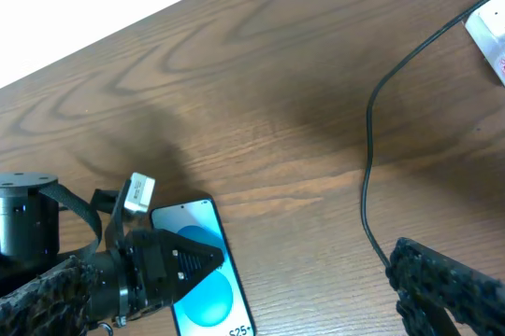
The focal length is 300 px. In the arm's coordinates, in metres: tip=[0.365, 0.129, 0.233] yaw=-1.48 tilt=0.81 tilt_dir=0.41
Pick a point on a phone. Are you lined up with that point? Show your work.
Phone: at (212, 313)
Where the gripper would land if lowered vertically: (301, 272)
Offset right in the picture: about -0.094 m
Offset up in the picture: about -0.042 m
Picture right, in the arm's axes = (cos(yaw), sin(yaw)) = (cos(-1.48), sin(-1.48)) = (0.091, -0.996)
Picture up, in the arm's axes = (-sin(yaw), cos(yaw)) = (0.996, 0.091)
Move = offset right * picture right + offset up * picture up = -0.094 * (0.091, -0.996) + (-0.042) * (0.996, 0.091) = (-0.050, 0.090) m
New position = tip + move = (0.365, 0.129) + (-0.050, 0.090) = (0.315, 0.219) m
Distance to move = sqrt((-0.050)^2 + 0.090^2) = 0.103 m
Lined up (within 0.02 m)? 0.103 >= 0.02, so no
